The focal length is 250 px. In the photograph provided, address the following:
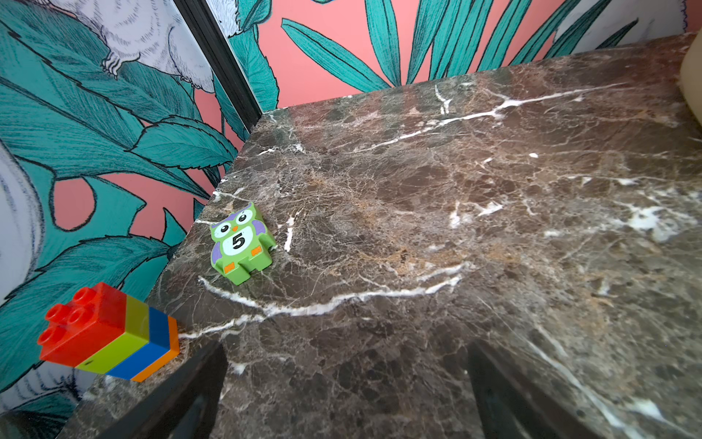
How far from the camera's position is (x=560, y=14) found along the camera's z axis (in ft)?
1.017

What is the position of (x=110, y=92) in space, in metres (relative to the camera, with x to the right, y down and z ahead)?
(-0.253, -0.121, 0.267)

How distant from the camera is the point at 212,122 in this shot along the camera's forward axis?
402mm

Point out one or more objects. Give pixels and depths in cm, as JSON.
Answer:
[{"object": "red-green-blue block", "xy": [110, 333], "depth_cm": 15.3}]

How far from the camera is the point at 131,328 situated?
0.164 m

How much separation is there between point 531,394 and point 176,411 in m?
0.097

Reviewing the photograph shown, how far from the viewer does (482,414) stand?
85mm

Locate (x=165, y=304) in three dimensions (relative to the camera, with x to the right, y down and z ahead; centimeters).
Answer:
(-16.4, 7.9, 22.5)

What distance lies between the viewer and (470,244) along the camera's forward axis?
0.608 ft

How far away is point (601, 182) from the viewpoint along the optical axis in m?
0.189

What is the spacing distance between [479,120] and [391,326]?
0.229m

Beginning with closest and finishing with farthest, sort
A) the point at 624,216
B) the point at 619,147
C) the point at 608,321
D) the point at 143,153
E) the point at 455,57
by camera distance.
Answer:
the point at 608,321 < the point at 624,216 < the point at 619,147 < the point at 143,153 < the point at 455,57

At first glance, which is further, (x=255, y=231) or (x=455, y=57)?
(x=455, y=57)

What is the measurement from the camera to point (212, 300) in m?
0.214

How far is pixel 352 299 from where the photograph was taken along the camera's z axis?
182 millimetres

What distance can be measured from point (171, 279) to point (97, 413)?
9.9cm

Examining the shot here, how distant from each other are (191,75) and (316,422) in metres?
0.434

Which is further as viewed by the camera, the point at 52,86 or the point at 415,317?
the point at 52,86
